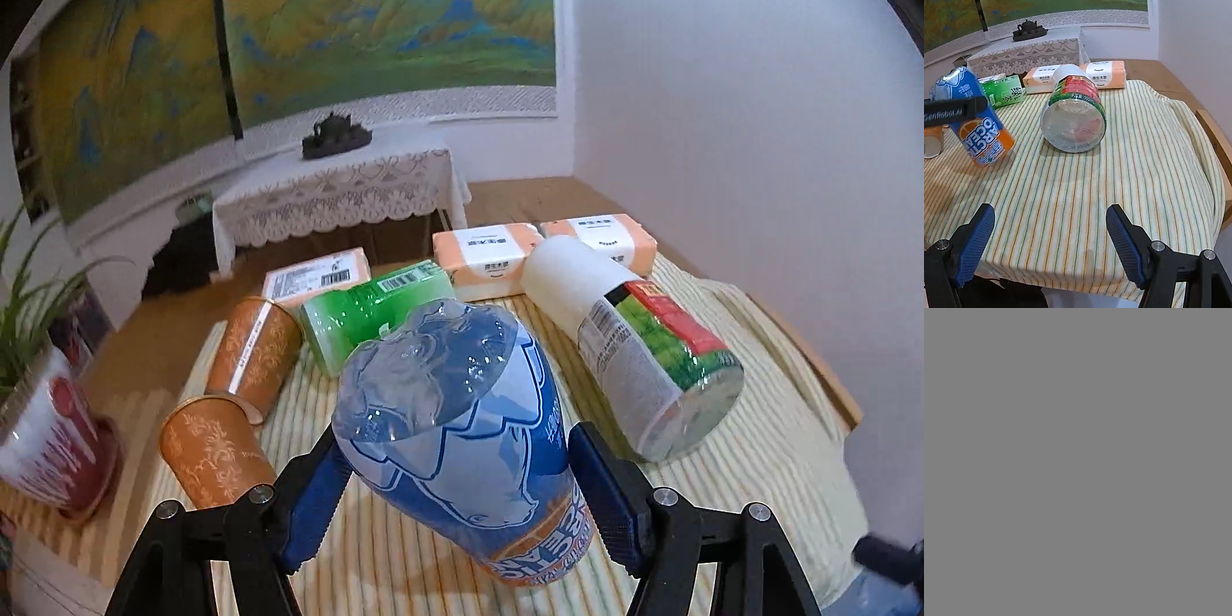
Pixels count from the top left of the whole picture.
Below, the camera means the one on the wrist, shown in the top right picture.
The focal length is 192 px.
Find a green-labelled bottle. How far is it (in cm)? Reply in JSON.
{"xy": [1074, 115], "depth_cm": 22.6}
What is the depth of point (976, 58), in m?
1.037
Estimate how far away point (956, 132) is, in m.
0.215
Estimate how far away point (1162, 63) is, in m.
1.351
